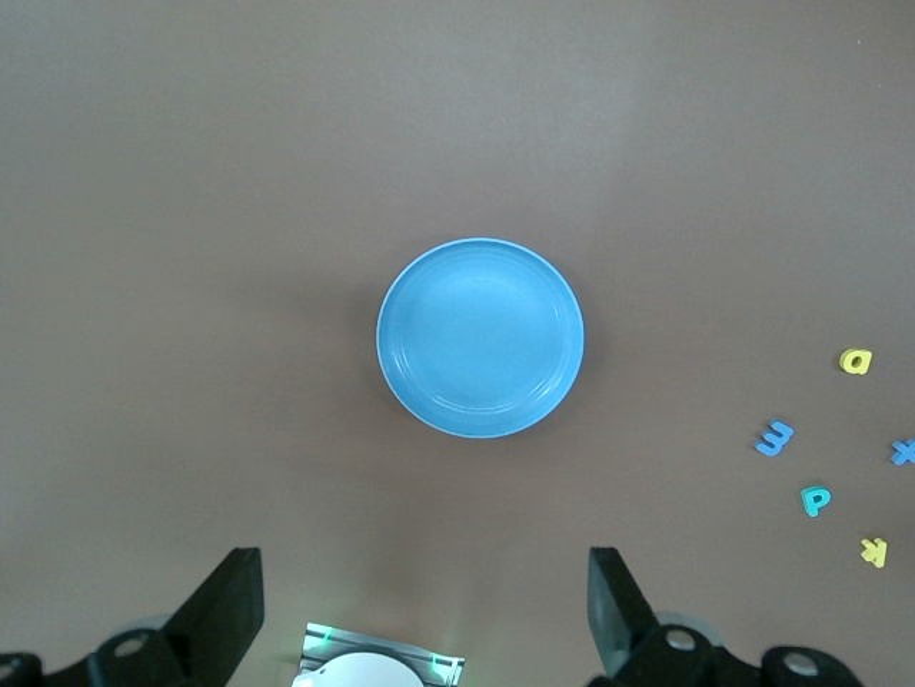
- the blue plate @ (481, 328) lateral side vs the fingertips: Right
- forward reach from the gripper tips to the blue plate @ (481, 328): 0.39 metres
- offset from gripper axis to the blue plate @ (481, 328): 0.03 metres right / 0.05 metres up
